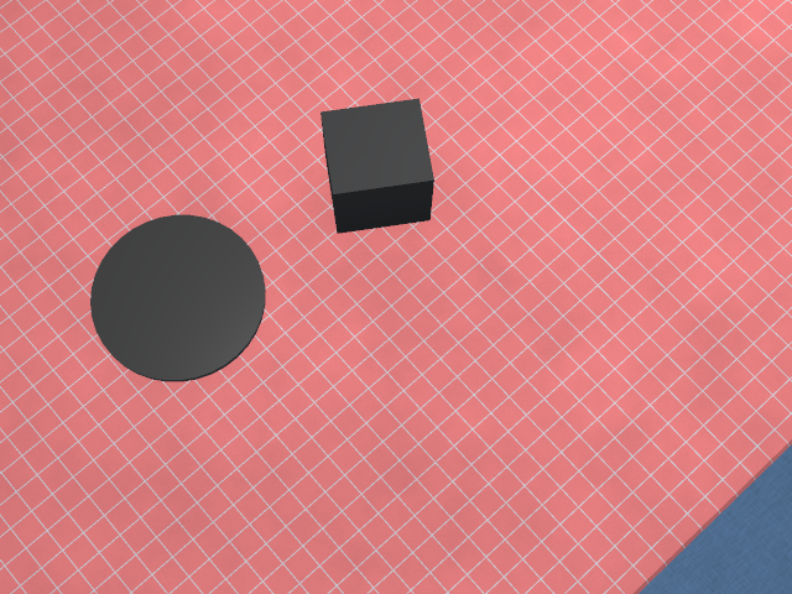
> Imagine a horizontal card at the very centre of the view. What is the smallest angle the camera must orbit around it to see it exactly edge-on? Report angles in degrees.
~72 deg
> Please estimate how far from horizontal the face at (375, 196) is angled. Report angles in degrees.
~90 deg
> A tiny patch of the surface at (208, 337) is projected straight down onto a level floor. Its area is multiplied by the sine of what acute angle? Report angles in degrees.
~90 deg
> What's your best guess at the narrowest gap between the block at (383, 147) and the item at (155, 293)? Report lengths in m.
~0.05 m
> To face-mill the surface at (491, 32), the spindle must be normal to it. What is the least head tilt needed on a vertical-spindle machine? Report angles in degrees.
~0 deg
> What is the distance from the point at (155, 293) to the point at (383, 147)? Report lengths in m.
~0.14 m
